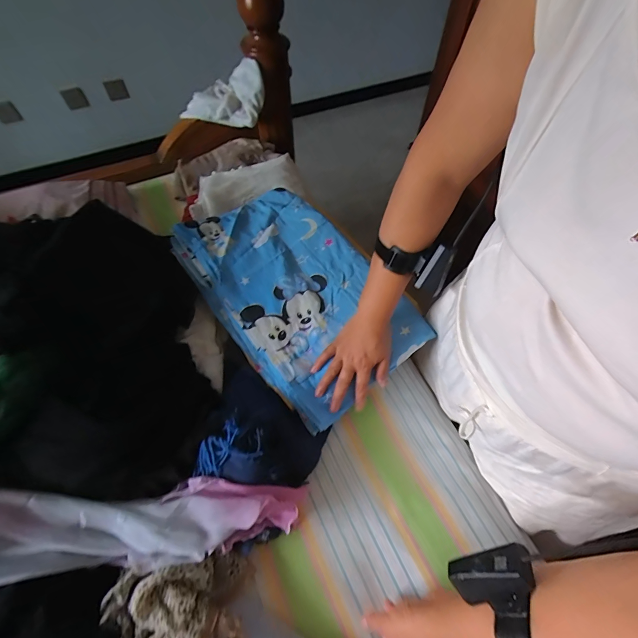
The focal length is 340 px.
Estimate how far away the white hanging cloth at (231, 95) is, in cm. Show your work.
Edge pixels: (181, 113), (260, 113)
Real size ≈ 20.5 cm
Apparent size = 260 − 181 = 79 px
Depth = focal length × real size / apparent size = 340 × 20.5 / 79 = 88.2 cm
